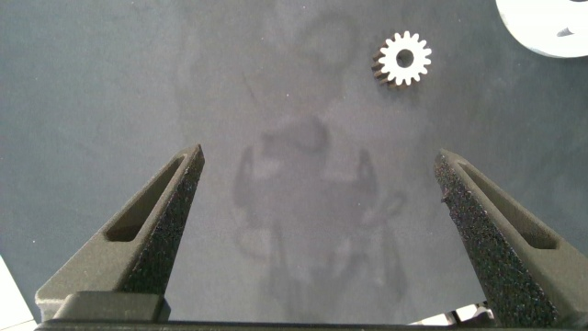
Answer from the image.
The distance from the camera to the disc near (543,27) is 0.253 m.
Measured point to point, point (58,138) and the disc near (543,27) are 0.445 m apart.
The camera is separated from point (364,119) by 0.275 m.
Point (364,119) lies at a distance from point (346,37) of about 0.074 m.
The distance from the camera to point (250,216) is 0.290 m.
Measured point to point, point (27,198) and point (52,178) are 0.033 m apart.
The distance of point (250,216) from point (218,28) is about 0.175 m.
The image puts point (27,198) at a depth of 0.286 m.
